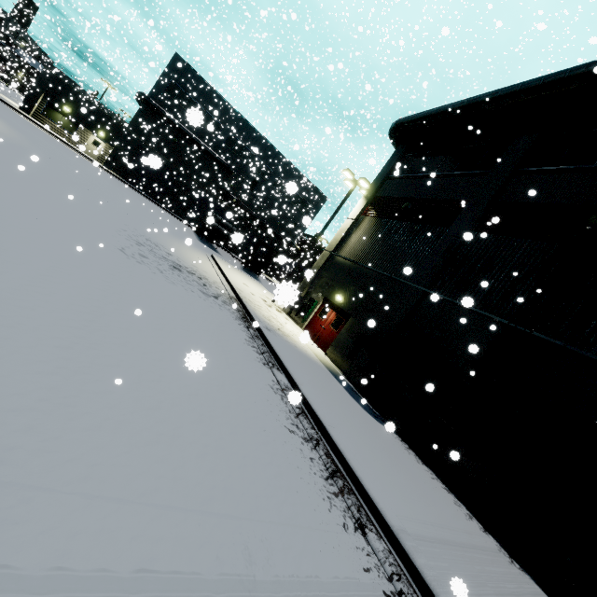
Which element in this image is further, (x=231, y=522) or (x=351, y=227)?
(x=351, y=227)

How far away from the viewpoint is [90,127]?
107ft

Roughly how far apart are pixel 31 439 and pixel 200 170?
4032 cm

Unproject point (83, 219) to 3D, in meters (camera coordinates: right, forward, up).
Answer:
(-7.23, 10.03, 2.65)

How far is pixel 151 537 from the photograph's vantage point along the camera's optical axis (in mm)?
2545

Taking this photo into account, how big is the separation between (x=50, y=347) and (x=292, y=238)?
42.8 m

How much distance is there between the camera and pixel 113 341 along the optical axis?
4.77 metres

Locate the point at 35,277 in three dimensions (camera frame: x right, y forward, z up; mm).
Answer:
(-4419, 5023, 353)

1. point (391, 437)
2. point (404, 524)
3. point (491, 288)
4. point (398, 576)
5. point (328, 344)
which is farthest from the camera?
point (328, 344)

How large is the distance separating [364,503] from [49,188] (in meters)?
13.9

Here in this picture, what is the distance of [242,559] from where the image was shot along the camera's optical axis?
9.50ft

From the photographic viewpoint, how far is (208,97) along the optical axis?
35.7 metres

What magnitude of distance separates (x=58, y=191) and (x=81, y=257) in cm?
658

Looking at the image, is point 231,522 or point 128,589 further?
point 231,522

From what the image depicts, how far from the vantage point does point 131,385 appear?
4.11 meters

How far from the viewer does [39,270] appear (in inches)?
208

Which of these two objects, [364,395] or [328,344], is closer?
[364,395]

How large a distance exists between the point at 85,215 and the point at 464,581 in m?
13.8

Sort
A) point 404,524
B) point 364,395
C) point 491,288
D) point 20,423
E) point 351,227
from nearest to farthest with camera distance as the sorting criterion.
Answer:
point 20,423, point 404,524, point 491,288, point 364,395, point 351,227

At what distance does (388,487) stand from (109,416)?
16.7 feet

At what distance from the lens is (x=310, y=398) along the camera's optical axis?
7363 mm

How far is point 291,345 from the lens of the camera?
38.6ft

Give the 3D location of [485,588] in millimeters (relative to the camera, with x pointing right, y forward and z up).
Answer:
(2954, 4715, -4575)
